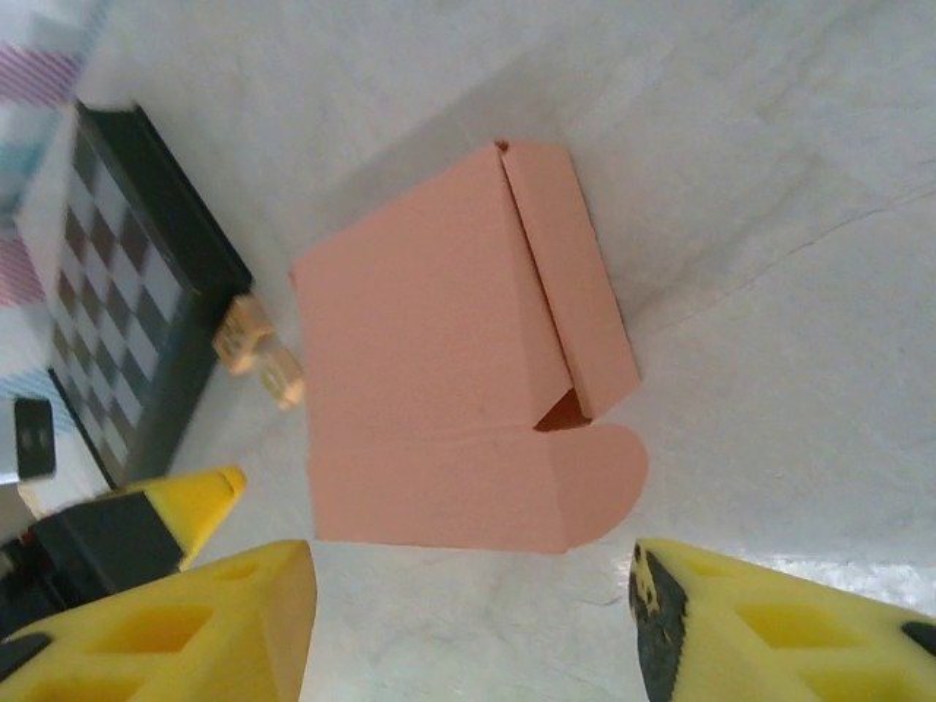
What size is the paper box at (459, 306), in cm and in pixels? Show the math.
Real size ≈ 13.7 cm
Edges: (445, 173), (487, 548)
Size in pixels = sqrt((487 - 445)^2 + (548 - 173)^2) = 377 px
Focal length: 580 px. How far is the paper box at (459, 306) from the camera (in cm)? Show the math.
Distance = focal length * real size / size in pixels = 580 * 13.7 / 377 = 21.1 cm
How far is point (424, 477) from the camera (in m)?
0.220
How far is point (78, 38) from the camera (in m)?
0.474
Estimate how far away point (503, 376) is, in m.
0.196
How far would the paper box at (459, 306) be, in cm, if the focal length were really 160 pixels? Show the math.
Distance = focal length * real size / size in pixels = 160 * 13.7 / 377 = 5.8 cm
